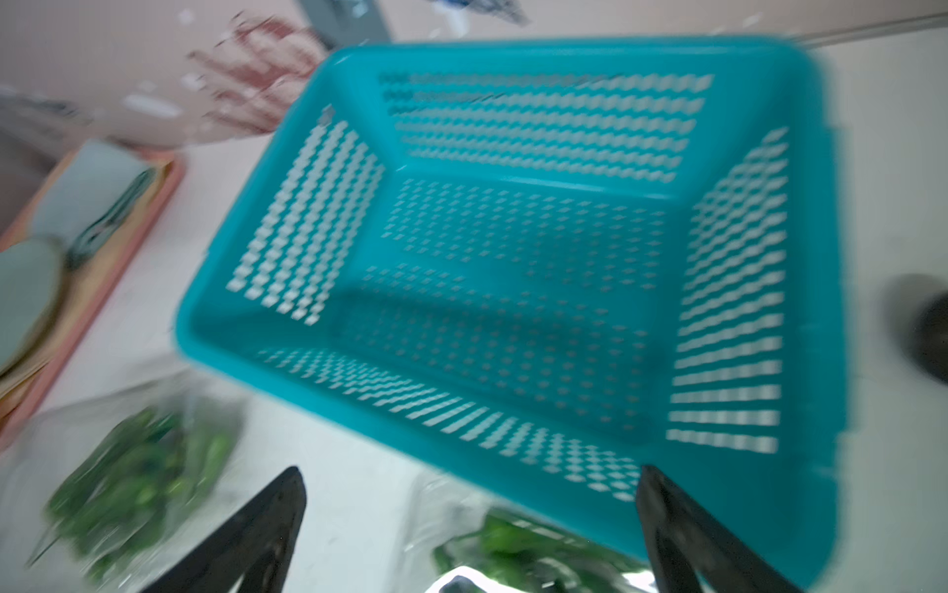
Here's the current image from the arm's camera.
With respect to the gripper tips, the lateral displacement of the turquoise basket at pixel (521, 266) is 4.2 cm right.
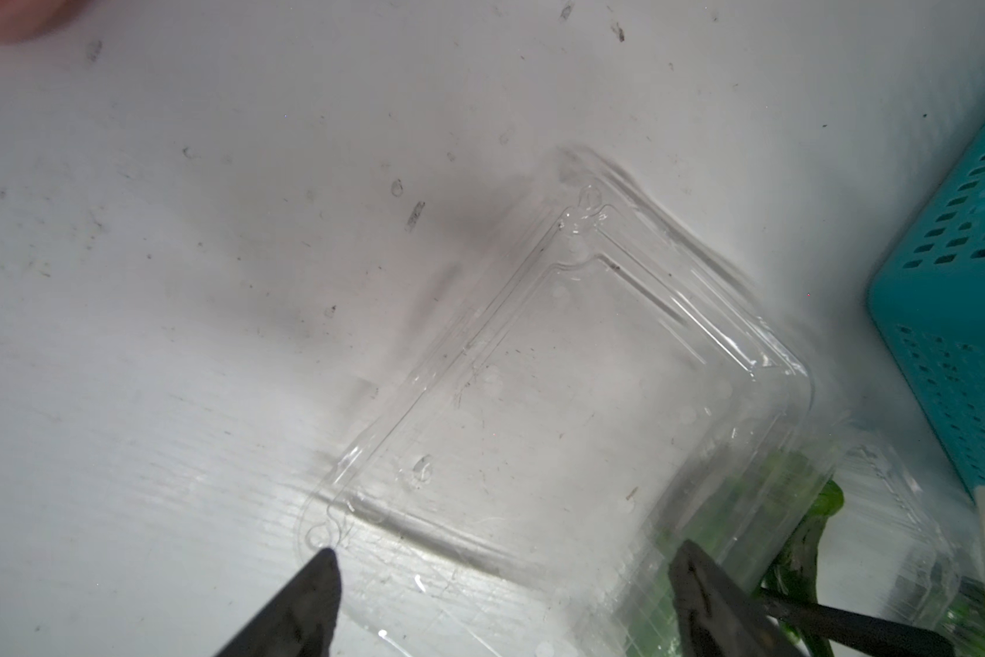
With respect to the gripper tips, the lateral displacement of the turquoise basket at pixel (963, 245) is 22.8 cm right.
